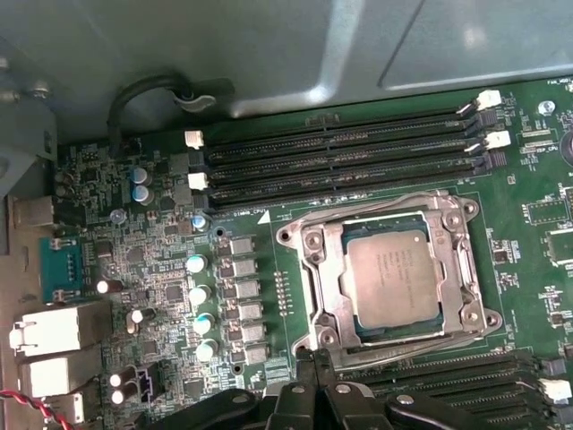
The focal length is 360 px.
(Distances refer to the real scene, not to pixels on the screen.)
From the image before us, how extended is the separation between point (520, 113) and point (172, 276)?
0.199 m

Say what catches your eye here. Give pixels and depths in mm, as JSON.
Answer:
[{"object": "cpu cover", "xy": [390, 274], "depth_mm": 167}]

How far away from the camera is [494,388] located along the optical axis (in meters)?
0.165

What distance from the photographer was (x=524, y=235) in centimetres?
17.8

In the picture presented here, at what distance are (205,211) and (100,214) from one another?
0.177 ft

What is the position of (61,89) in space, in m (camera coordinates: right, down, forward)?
(-0.086, -0.050, 0.134)

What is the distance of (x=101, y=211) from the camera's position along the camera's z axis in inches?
7.02

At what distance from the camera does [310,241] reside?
17.1cm

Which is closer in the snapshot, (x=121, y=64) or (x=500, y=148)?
(x=121, y=64)

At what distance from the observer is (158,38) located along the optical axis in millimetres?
121

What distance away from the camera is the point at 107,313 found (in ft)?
0.554

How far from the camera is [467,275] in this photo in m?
0.170

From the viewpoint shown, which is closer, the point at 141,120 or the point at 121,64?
the point at 121,64

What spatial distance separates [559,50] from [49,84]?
0.221 metres

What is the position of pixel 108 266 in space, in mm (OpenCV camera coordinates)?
(-88, 23, 175)

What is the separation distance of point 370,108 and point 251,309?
118mm

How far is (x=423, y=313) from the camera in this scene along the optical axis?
0.166m

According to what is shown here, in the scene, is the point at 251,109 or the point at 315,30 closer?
the point at 315,30
